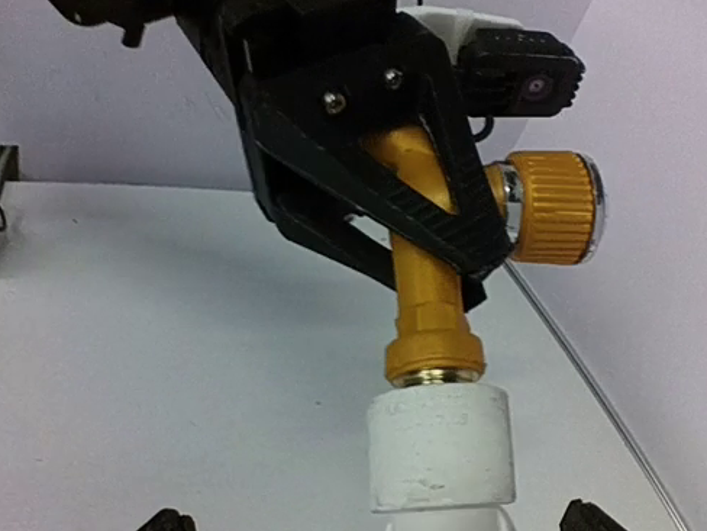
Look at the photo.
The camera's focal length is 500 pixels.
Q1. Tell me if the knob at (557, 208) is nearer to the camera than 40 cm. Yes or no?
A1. yes

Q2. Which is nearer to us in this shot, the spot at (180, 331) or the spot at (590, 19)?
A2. the spot at (180, 331)

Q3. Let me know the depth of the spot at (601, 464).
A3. 49.0 cm

